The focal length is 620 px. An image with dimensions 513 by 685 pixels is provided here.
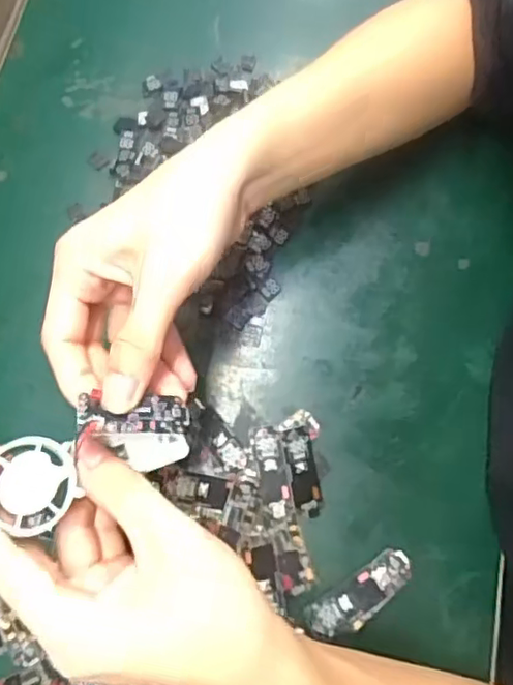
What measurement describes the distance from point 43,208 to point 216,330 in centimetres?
14.7

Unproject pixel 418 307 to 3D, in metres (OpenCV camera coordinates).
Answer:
(0.105, -0.025, 0.406)

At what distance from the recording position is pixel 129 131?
42.0cm

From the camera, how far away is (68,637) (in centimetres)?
25.0

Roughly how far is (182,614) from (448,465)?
197 millimetres

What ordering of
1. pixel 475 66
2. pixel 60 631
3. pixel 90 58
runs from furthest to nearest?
1. pixel 90 58
2. pixel 475 66
3. pixel 60 631

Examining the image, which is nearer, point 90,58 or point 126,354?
point 126,354

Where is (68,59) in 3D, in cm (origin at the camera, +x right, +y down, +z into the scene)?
(-14.3, -21.5, 43.6)

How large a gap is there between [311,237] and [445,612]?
23.6 centimetres

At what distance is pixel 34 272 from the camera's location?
0.406 m

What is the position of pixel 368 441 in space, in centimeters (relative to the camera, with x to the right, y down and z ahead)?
(6.8, 5.7, 39.4)

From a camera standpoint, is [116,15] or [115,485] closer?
[115,485]

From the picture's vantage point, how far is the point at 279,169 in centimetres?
30.4

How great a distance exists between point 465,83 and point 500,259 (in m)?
0.119

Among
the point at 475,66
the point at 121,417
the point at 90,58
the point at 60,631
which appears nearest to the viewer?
the point at 60,631

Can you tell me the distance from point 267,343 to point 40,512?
0.179m

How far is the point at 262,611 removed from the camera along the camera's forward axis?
0.877 ft

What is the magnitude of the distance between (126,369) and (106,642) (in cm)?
10.2

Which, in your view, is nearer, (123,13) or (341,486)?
(341,486)

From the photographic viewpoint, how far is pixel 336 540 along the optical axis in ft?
1.261

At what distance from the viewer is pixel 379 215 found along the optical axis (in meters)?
0.417

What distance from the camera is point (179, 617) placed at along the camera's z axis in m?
0.256

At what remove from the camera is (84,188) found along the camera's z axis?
41.5 cm
